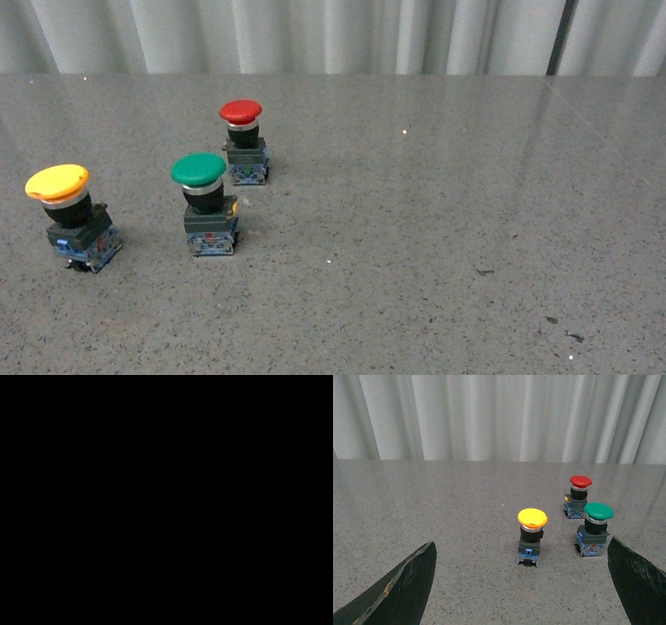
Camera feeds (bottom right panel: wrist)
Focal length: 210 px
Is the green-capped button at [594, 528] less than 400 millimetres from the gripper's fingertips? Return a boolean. True
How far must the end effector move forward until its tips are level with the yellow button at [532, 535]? 130 millimetres.
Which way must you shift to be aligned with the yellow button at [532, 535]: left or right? Right.
